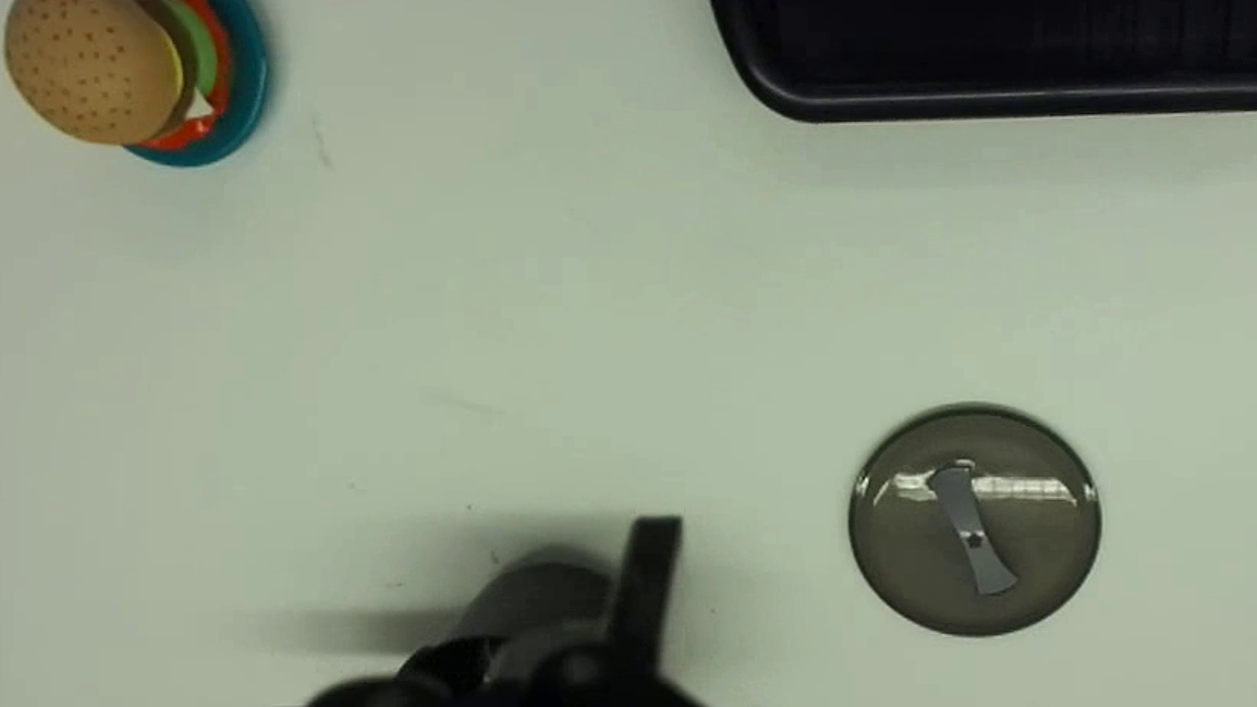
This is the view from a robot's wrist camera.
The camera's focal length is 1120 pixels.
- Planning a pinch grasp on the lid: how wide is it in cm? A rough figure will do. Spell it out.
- eleven centimetres
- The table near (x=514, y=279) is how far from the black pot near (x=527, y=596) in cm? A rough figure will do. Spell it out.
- fourteen centimetres
